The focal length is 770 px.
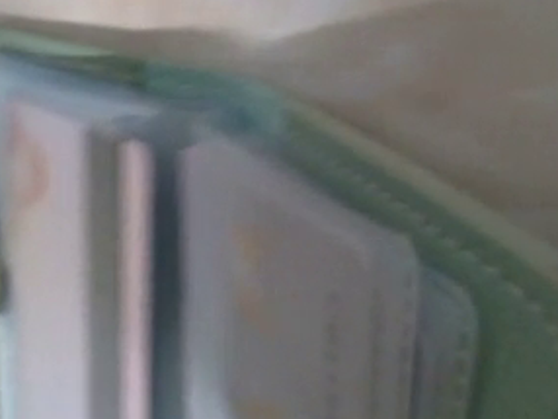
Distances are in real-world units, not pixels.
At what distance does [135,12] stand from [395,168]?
0.058 m

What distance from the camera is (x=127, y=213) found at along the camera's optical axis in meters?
0.114

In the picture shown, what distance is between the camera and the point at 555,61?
87 mm

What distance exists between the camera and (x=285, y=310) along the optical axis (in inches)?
3.63

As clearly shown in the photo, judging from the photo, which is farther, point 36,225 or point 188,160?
point 36,225

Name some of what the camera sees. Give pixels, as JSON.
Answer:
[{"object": "card holder", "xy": [385, 328]}]

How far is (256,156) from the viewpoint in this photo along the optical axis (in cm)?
10.0

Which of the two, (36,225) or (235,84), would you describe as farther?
(36,225)

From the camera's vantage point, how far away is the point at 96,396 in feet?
0.423

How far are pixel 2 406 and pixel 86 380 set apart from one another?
2.11 inches

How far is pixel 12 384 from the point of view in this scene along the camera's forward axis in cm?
16.2

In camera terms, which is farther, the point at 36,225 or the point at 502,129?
the point at 36,225

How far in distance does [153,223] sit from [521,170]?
52 mm

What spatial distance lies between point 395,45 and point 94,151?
4.9 centimetres

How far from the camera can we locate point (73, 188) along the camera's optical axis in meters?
0.126

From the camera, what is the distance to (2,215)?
0.153 m

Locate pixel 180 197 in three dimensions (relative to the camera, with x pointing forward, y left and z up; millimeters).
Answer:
(112, 15, 2)

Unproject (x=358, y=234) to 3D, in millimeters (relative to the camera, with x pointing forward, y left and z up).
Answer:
(83, -8, -3)
